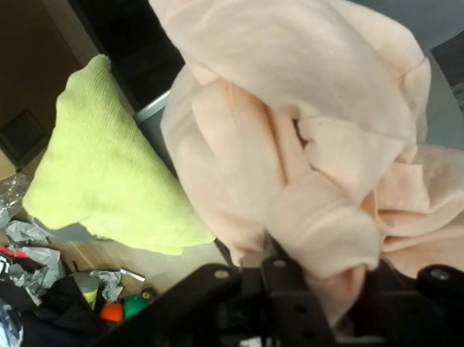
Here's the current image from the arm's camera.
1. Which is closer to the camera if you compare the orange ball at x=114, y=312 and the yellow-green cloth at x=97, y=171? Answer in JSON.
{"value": "yellow-green cloth"}
